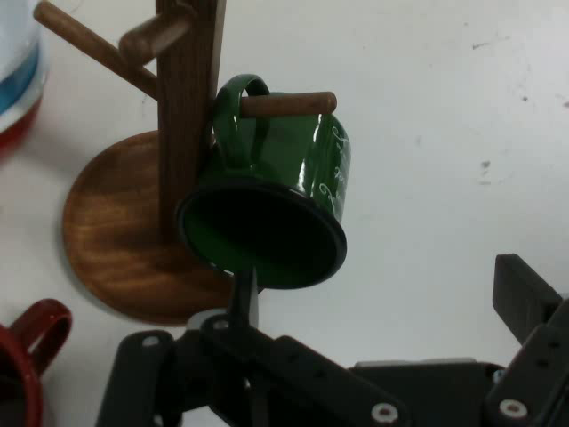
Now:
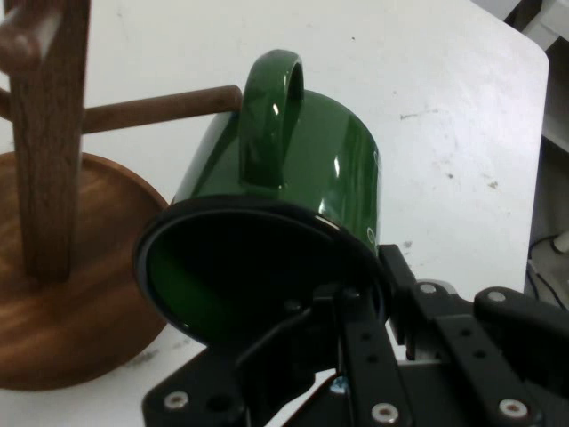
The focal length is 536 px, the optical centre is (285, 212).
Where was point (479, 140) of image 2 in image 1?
[553, 63]
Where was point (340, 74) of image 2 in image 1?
[411, 12]
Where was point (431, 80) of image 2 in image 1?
[502, 9]
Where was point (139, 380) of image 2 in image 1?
hidden
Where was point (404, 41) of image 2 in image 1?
out of view
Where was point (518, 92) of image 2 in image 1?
out of view
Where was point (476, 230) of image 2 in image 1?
[552, 147]
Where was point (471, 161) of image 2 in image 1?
[545, 83]
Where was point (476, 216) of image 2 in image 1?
[551, 134]
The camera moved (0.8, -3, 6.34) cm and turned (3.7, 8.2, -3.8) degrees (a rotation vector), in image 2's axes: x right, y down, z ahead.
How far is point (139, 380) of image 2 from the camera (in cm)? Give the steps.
Match in image 1: hidden, so can't triangulate
Depth by eye ≈ 31.1 cm
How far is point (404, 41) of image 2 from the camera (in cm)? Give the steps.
Match in image 1: out of view, so can't triangulate
Depth by eye ≈ 61.2 cm
